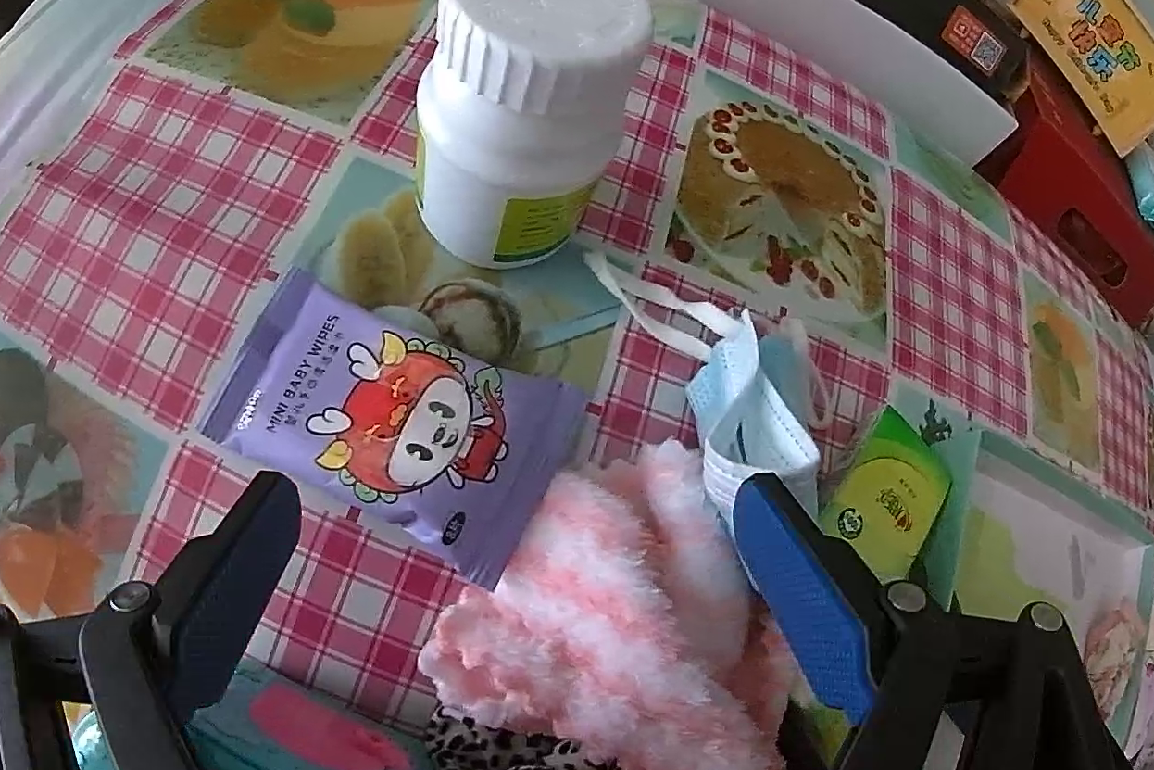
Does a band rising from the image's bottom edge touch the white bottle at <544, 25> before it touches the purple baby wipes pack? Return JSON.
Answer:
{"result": "no"}
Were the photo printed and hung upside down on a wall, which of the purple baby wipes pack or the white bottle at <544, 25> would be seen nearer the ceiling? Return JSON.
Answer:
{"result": "the purple baby wipes pack"}
